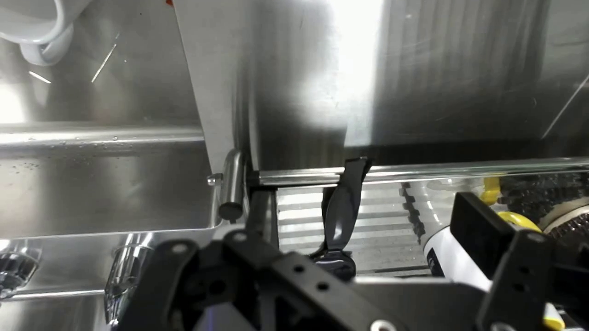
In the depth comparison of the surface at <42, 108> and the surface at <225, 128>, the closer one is the surface at <225, 128>.
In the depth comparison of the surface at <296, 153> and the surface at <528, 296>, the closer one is the surface at <528, 296>.
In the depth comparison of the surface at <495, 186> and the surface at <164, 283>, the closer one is the surface at <164, 283>.
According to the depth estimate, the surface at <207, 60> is 9 inches from the camera.
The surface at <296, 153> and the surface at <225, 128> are 3 inches apart.
